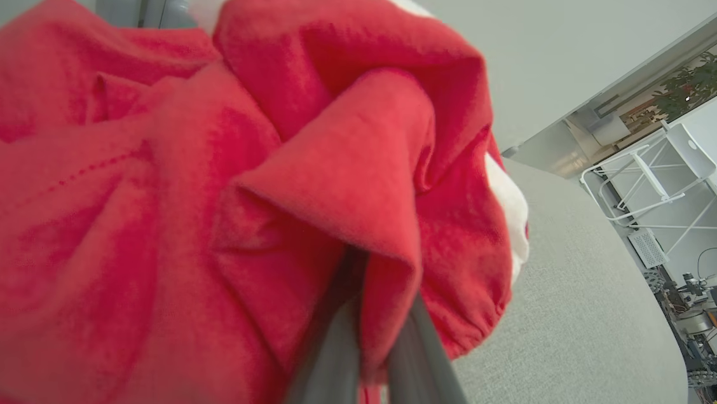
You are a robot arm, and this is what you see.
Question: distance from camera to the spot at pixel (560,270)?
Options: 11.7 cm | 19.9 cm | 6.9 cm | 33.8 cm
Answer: 33.8 cm

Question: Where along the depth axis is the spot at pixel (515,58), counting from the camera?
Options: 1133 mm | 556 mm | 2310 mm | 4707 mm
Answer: 556 mm

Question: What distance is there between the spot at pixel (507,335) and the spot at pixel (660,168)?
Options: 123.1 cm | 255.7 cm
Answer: 255.7 cm

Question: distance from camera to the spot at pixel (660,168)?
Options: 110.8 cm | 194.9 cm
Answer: 194.9 cm

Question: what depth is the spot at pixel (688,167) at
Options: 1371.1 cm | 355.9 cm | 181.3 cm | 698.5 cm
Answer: 181.3 cm

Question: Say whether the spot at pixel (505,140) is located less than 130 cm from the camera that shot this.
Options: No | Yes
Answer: Yes

